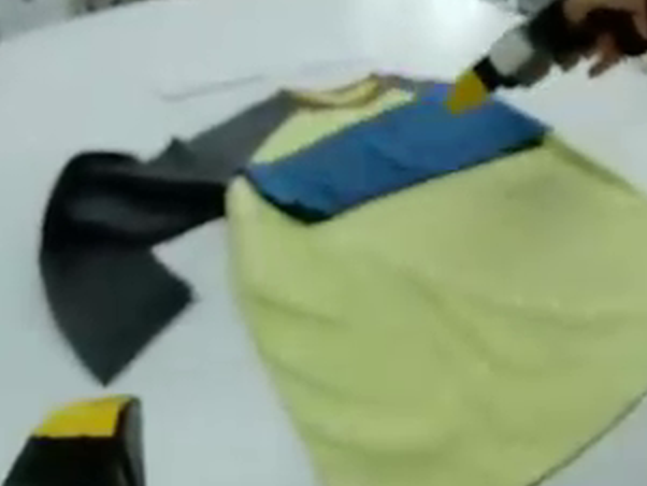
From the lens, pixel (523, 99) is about 48.9 cm away.
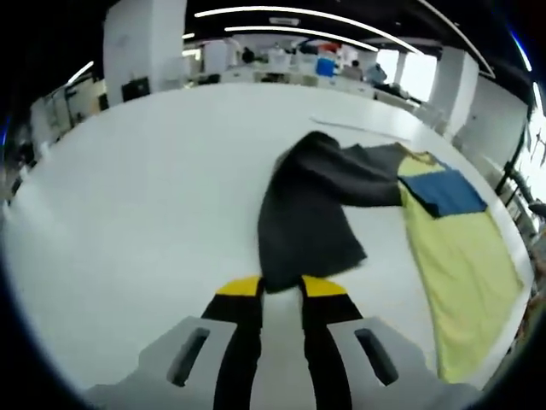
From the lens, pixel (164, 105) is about 49.6 cm away.
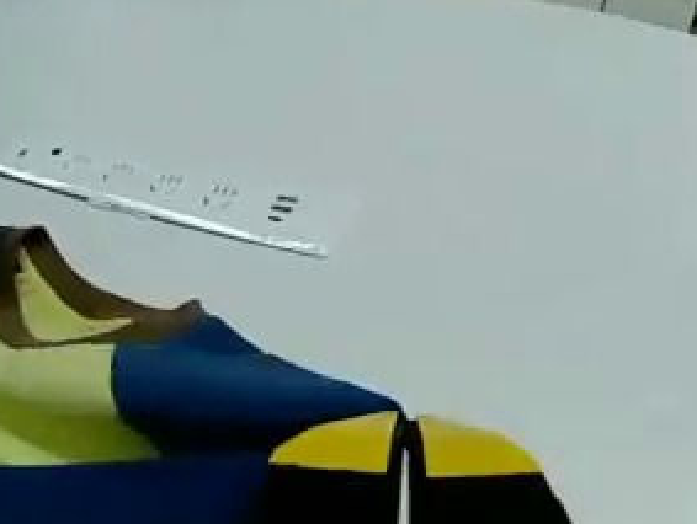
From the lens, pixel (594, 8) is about 167.2 cm away.
